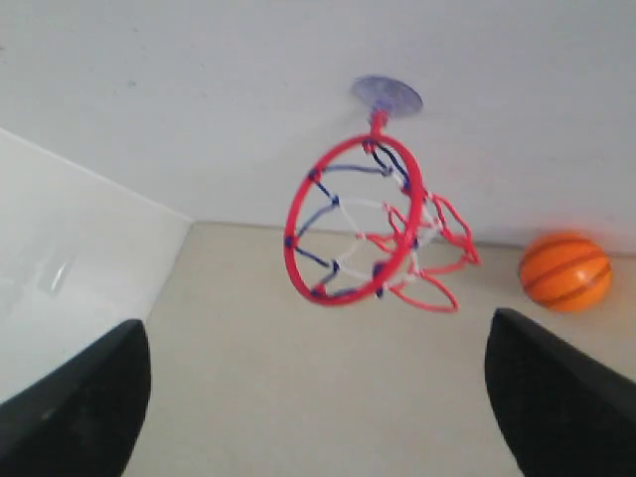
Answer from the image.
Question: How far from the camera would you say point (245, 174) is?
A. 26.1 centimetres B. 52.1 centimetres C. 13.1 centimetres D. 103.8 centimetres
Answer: B. 52.1 centimetres

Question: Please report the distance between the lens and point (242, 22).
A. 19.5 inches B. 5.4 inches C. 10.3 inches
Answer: C. 10.3 inches

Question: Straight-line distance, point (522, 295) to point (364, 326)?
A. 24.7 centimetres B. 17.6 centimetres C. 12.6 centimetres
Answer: B. 17.6 centimetres

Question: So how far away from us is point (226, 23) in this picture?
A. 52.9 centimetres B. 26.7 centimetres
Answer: B. 26.7 centimetres

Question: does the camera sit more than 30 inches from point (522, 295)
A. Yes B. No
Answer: B. No

